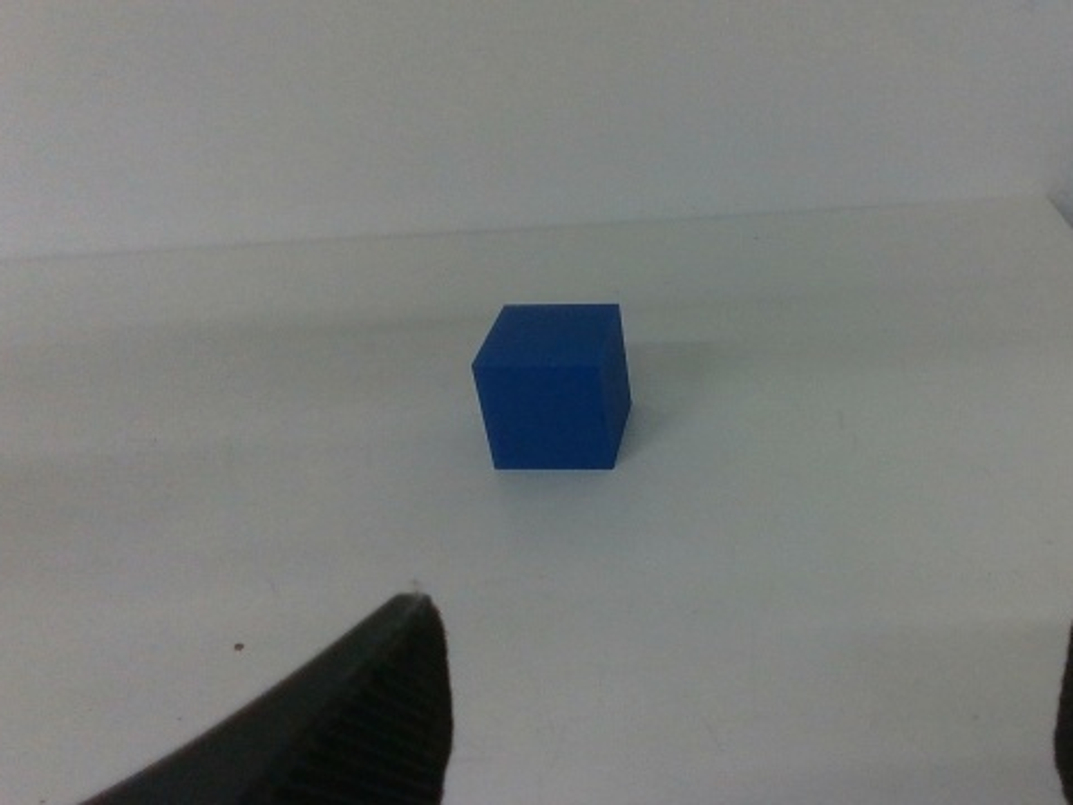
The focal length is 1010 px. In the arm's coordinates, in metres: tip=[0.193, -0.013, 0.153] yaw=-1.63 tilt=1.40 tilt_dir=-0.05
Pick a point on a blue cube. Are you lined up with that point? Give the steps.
Blue cube: at (553, 390)
Going straight down, the gripper lands: below the image
Offset right in the image ≈ -0.068 m
Offset up in the image ≈ 0.252 m
Image right, in the arm's axes = (cos(yaw), sin(yaw)) = (cos(-1.63), sin(-1.63)) = (-0.059, -0.998)
Image up, in the arm's axes = (-sin(yaw), cos(yaw)) = (0.998, -0.059)
Move = offset right × image right + offset up × image up = -0.068 × (-0.059, -0.998) + 0.252 × (0.998, -0.059) = (0.256, 0.053) m
New position = tip + move = (0.193, -0.013) + (0.256, 0.053) = (0.449, 0.040) m
Distance to move = √(0.256² + 0.053²) = 0.261 m
Lined up (within 0.02 m)? 0.261 ≥ 0.02, so no
